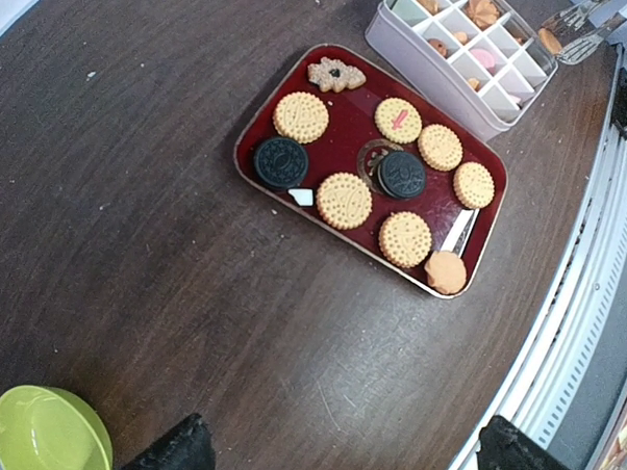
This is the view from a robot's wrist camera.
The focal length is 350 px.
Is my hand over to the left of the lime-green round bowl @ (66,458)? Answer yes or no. no
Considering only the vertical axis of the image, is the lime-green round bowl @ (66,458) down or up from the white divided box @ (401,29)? down
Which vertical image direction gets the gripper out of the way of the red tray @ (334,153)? down
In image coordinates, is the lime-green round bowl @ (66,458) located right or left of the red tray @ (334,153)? left
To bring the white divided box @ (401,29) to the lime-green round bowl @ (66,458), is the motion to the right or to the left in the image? left
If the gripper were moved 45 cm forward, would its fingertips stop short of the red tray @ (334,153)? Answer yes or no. no
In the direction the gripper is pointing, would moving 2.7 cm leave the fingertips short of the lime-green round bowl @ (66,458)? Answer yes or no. yes
